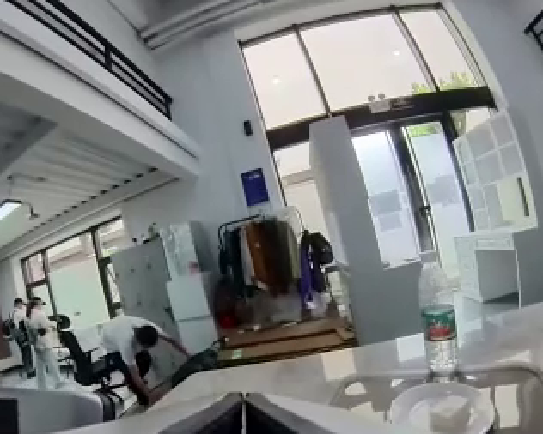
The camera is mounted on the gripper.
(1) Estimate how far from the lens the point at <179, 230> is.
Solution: The point at <179, 230> sits about 296.3 cm away.
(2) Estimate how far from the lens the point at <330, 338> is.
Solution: The point at <330, 338> sits about 205.5 cm away.
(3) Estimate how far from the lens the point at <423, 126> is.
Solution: The point at <423, 126> sits about 340.4 cm away.
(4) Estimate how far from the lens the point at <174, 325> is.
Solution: The point at <174, 325> sits about 283.7 cm away.
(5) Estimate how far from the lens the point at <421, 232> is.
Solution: The point at <421, 232> sits about 323.3 cm away.
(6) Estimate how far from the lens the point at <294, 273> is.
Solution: The point at <294, 273> sits about 280.4 cm away.
